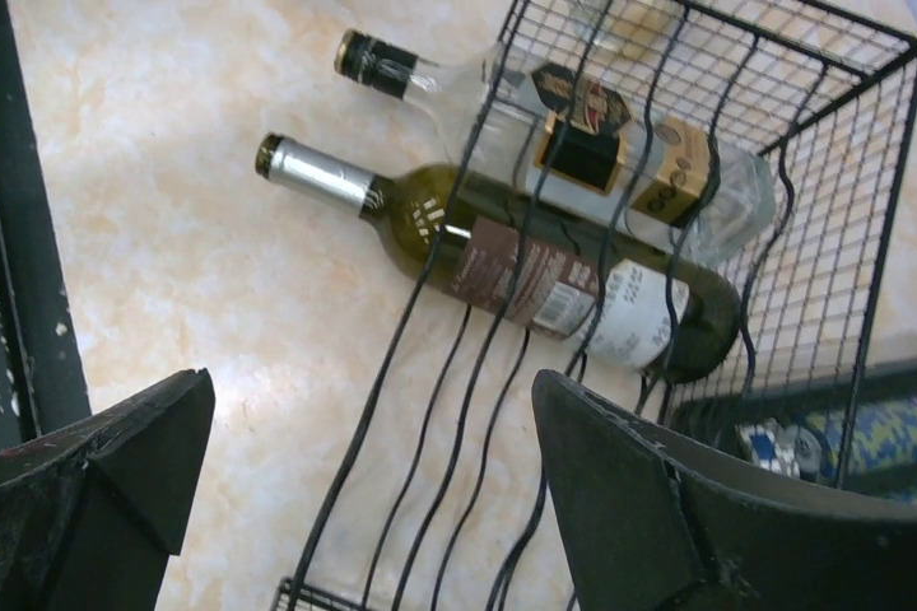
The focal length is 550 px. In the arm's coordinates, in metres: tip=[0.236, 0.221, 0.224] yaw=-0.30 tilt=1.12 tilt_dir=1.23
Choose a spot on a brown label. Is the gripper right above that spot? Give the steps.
Brown label: pixel (669, 197)
Spot straight below the gripper: (342, 422)
Gap right in the image ≈ 0.188 m
Gap up in the image ≈ 0.129 m
Image right, in the arm's axes = (cos(yaw), sin(yaw)) = (cos(-0.30), sin(-0.30)) = (0.955, -0.296)
Image up, in the arm's axes = (-sin(yaw), cos(yaw)) = (0.296, 0.955)
Move = gap right × image right + gap up × image up = 0.188 × (0.955, -0.296) + 0.129 × (0.296, 0.955) = (0.218, 0.068) m
Target = tip + move = (0.236, 0.221) + (0.218, 0.068) = (0.454, 0.289) m
Length of the move = √(0.218² + 0.068²) = 0.228 m
Lined up (within 0.02 m)? 0.228 ≥ 0.02, so no
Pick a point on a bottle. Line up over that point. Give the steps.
Bottle: pixel (399, 204)
Spot straight below the gripper: (342, 422)
Gap right in the image ≈ 0.027 m
Gap up in the image ≈ 0.120 m
Image right, in the arm's axes = (cos(yaw), sin(yaw)) = (cos(-0.30), sin(-0.30)) = (0.955, -0.296)
Image up, in the arm's axes = (-sin(yaw), cos(yaw)) = (0.296, 0.955)
Move = gap right × image right + gap up × image up = 0.027 × (0.955, -0.296) + 0.120 × (0.296, 0.955) = (0.061, 0.107) m
Target = tip + move = (0.236, 0.221) + (0.061, 0.107) = (0.297, 0.328) m
Length of the move = √(0.061² + 0.107²) = 0.123 m
Lined up to begin with (within 0.02 m)? 0.123 ≥ 0.02, so no
